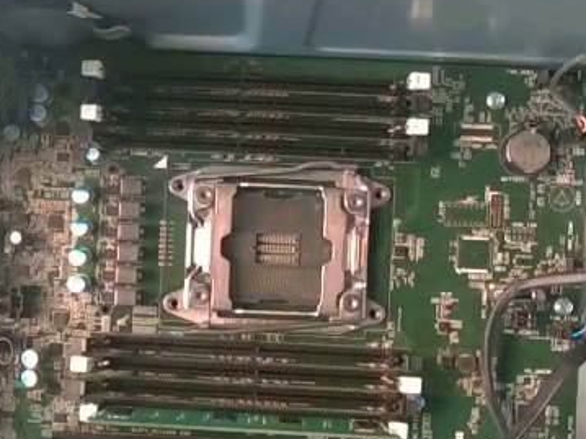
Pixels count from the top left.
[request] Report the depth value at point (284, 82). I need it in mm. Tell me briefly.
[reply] From the lens, point (284, 82) is about 310 millimeters away.
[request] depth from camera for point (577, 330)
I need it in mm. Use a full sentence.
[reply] In this image, the depth of point (577, 330) is roughly 295 millimeters.
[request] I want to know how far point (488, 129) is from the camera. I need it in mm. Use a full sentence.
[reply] Relative to the camera, point (488, 129) sits at a depth of 318 millimeters.
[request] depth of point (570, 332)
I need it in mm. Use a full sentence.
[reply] The distance between the camera and point (570, 332) comes out to 297 millimeters.
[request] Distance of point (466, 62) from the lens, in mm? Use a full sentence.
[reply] The estimated depth of point (466, 62) from the camera is 317 millimeters.
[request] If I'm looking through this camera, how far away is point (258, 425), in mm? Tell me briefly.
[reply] Point (258, 425) sits 298 millimeters from the camera.
